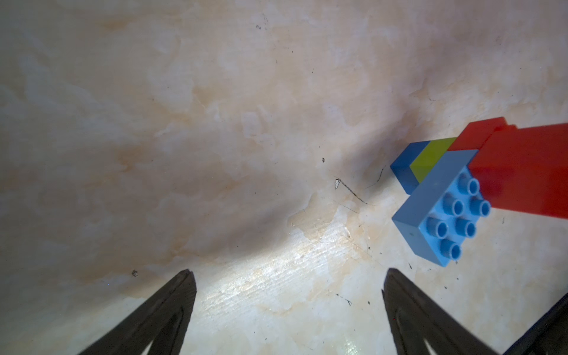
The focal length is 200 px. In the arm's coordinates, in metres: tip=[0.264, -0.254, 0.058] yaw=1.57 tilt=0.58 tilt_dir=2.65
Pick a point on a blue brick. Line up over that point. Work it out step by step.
Blue brick: at (446, 203)
Spot straight below the gripper: (266, 248)
Error right in the image ≈ 0.091 m
Error up in the image ≈ 0.033 m
Image right, in the arm's axes = (cos(yaw), sin(yaw)) = (cos(1.57), sin(1.57)) = (0.001, 1.000)
Image up, in the arm's axes = (-sin(yaw), cos(yaw)) = (-1.000, 0.001)
Move = error right × image right + error up × image up = 0.091 × (0.001, 1.000) + 0.033 × (-1.000, 0.001) = (-0.033, 0.091) m
Target = tip + move = (0.264, -0.254) + (-0.033, 0.091) = (0.231, -0.163) m
Distance to move = √((-0.033)² + 0.091²) = 0.097 m
Lined up before moving (within 0.02 m)? 0.097 ≥ 0.02, so no
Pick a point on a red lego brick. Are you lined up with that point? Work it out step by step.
Red lego brick: at (519, 164)
Spot straight below the gripper: (266, 248)
Error right in the image ≈ 0.115 m
Error up in the image ≈ 0.053 m
Image right, in the arm's axes = (cos(yaw), sin(yaw)) = (cos(1.57), sin(1.57)) = (0.001, 1.000)
Image up, in the arm's axes = (-sin(yaw), cos(yaw)) = (-1.000, 0.001)
Move = error right × image right + error up × image up = 0.115 × (0.001, 1.000) + 0.053 × (-1.000, 0.001) = (-0.053, 0.115) m
Target = tip + move = (0.264, -0.254) + (-0.053, 0.115) = (0.211, -0.139) m
Distance to move = √((-0.053)² + 0.115²) = 0.127 m
Lined up (within 0.02 m)? 0.127 ≥ 0.02, so no
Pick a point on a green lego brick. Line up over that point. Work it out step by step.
Green lego brick: at (424, 161)
Spot straight below the gripper: (266, 248)
Error right in the image ≈ 0.116 m
Error up in the image ≈ 0.058 m
Image right, in the arm's axes = (cos(yaw), sin(yaw)) = (cos(1.57), sin(1.57)) = (0.001, 1.000)
Image up, in the arm's axes = (-sin(yaw), cos(yaw)) = (-1.000, 0.001)
Move = error right × image right + error up × image up = 0.116 × (0.001, 1.000) + 0.058 × (-1.000, 0.001) = (-0.058, 0.116) m
Target = tip + move = (0.264, -0.254) + (-0.058, 0.116) = (0.206, -0.138) m
Distance to move = √((-0.058)² + 0.116²) = 0.130 m
Lined up before moving (within 0.02 m)? 0.130 ≥ 0.02, so no
